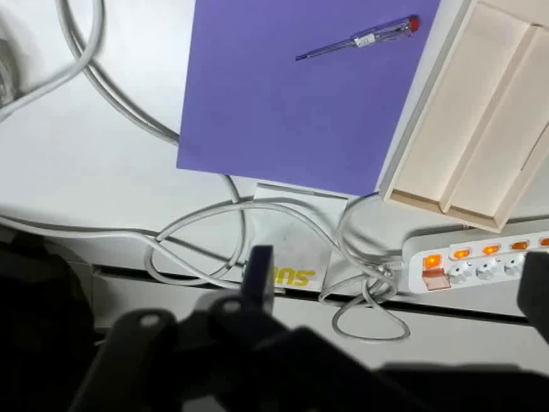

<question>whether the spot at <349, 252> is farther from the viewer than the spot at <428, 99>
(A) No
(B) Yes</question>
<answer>B</answer>
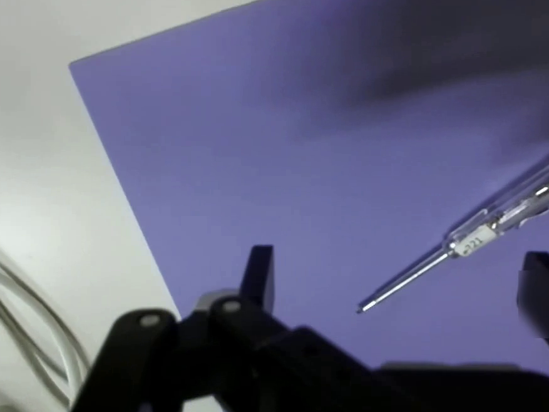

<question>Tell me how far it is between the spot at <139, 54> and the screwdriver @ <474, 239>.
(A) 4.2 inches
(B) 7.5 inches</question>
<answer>B</answer>
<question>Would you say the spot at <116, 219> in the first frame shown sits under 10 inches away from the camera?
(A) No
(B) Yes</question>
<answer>A</answer>
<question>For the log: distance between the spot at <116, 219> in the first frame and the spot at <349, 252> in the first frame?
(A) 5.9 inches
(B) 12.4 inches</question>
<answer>B</answer>
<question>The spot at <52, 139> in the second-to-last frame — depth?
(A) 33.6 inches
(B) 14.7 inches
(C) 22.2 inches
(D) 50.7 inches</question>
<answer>C</answer>
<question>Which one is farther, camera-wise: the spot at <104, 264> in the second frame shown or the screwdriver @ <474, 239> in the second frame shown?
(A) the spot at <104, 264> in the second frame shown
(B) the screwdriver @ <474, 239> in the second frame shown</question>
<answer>A</answer>
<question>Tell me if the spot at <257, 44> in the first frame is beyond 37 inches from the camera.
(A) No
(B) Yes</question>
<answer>A</answer>
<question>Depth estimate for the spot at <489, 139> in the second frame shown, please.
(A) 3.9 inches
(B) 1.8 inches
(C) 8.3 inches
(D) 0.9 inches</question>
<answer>C</answer>
